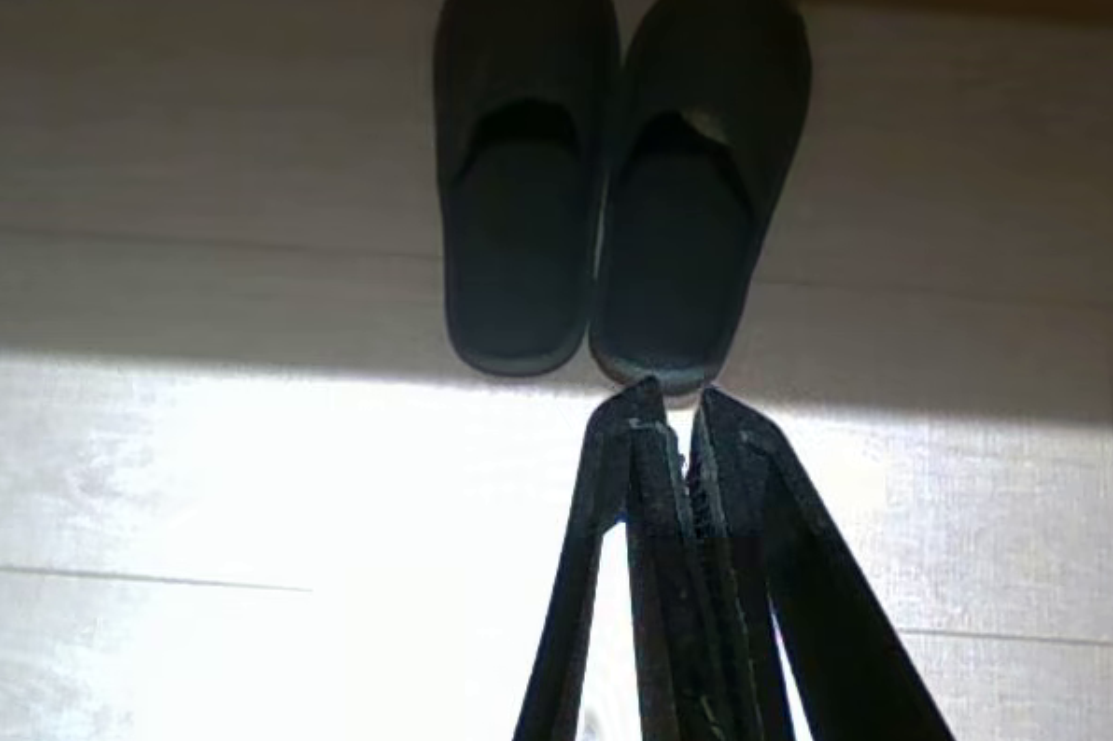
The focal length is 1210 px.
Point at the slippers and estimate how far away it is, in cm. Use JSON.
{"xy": [628, 153], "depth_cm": 67.9}
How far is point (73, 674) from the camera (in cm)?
62.9
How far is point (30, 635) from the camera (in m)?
0.633
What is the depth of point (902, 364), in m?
0.686
